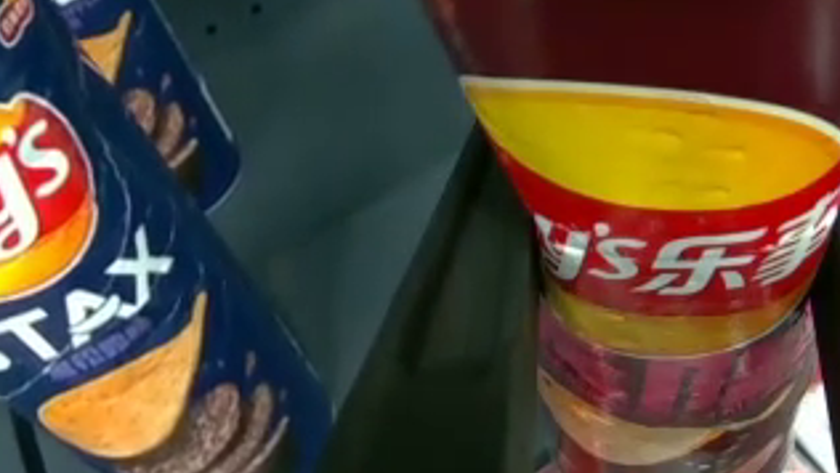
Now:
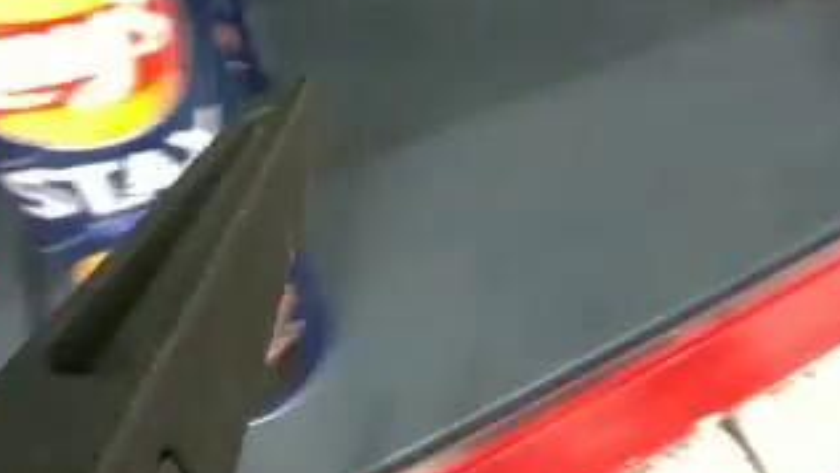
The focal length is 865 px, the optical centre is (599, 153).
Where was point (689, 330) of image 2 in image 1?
hidden
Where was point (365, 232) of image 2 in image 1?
[353, 299]
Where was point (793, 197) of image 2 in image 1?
hidden
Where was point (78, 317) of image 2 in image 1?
on the gripper
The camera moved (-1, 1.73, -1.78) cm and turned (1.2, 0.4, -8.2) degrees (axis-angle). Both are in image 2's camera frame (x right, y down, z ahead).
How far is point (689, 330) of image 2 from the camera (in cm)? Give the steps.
Match in image 1: hidden, so can't triangulate
Estimated depth ~ 31.1 cm
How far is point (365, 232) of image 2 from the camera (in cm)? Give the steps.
Match in image 1: (353, 299)
Lens distortion: small
With the camera's turn undone = (353, 299) rotated by (-1.2, -0.4, 8.2) degrees = (326, 281)
Shift in y = 281 - 232 = 49 px
Pixels from centre = 281 - 153 = 128 px
Depth = (focal length * move down - pixels from centre * move ahead) / shift = (865 * 1.73 - 128 * (-1.78)) / 49 = (1496.45 - (-227.84)) / 49 = 1724.29 / 49 = 35.2 cm
